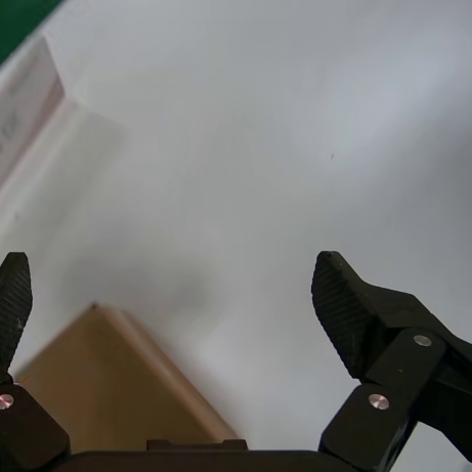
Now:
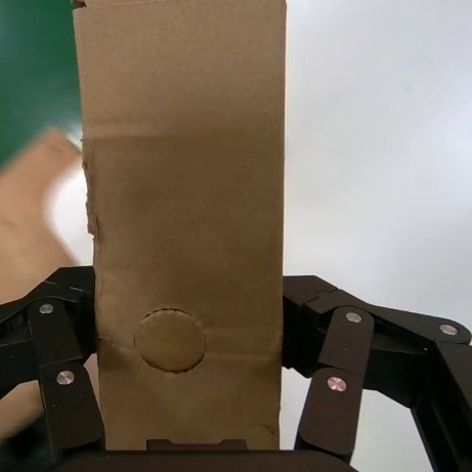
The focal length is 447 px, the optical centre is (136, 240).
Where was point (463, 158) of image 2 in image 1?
[297, 144]
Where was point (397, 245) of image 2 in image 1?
[253, 247]
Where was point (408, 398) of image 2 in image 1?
on the gripper
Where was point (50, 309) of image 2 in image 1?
on the gripper
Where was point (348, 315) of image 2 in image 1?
on the gripper
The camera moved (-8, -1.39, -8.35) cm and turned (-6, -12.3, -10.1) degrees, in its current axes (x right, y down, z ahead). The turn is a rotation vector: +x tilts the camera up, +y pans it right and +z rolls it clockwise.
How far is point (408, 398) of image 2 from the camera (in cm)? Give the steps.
Match in image 1: it moves with the camera, so can't triangulate
Depth ≈ 11.5 cm
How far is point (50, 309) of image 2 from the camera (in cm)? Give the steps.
Match in image 1: it moves with the camera, so can't triangulate
Depth ≈ 12.5 cm
